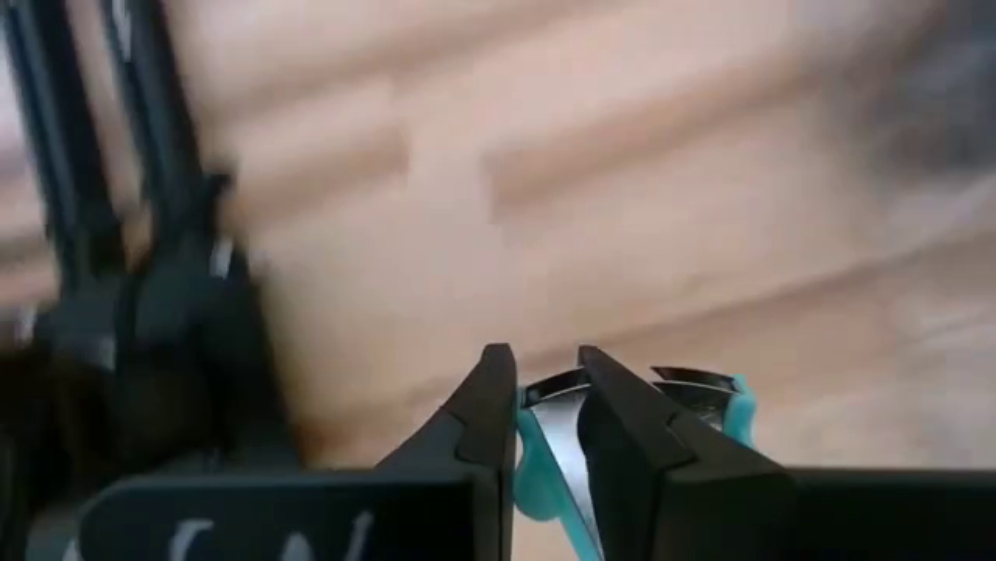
how far sideways is the teal-handled metal staple remover seen at (536, 452) from the tool tip
Answer: left by 0.004 m
